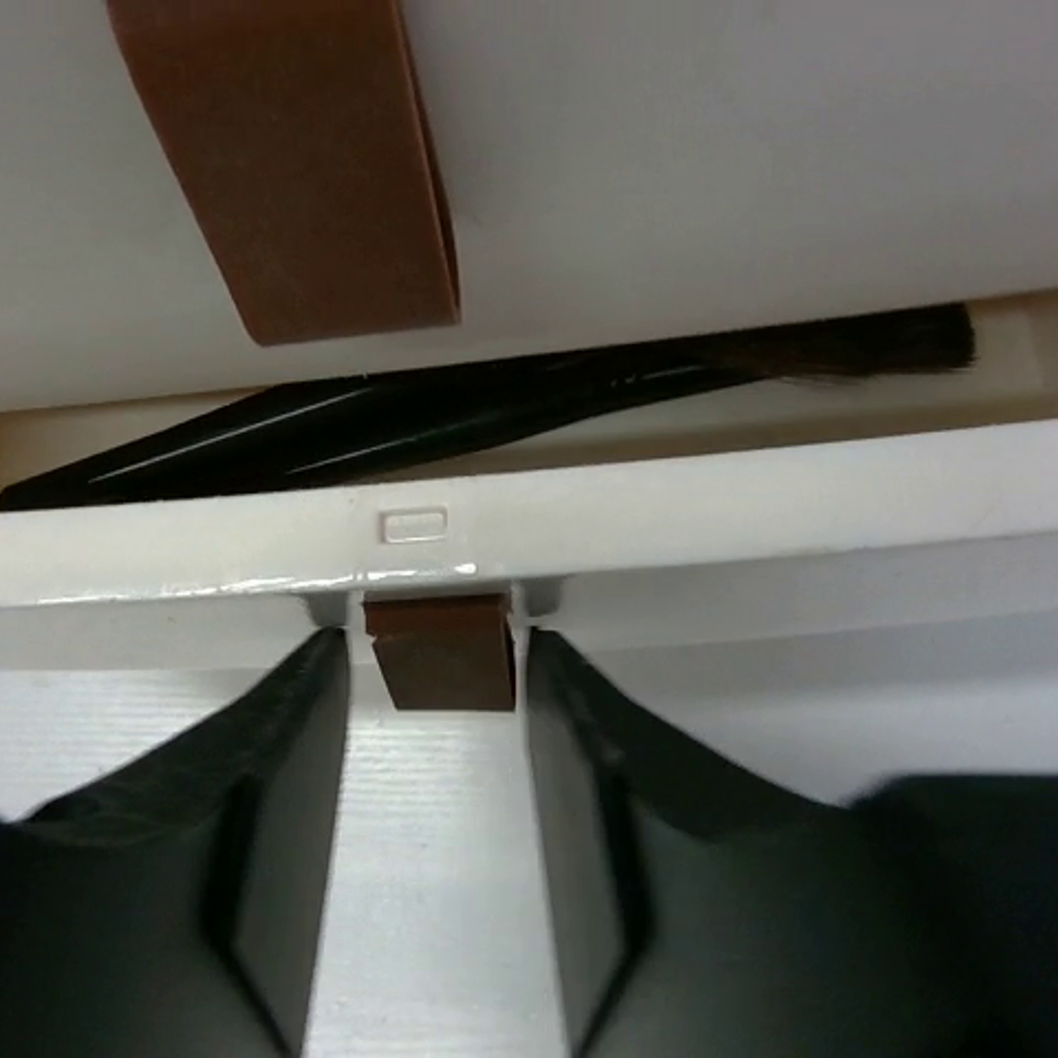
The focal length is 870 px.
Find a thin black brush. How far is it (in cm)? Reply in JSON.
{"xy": [463, 408], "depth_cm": 17.3}
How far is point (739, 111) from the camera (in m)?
0.070
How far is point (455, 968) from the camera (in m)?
0.232
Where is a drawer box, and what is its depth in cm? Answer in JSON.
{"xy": [728, 530], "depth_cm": 10.6}
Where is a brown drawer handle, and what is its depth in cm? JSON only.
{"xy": [441, 655], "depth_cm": 13.0}
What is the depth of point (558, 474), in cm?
10.9
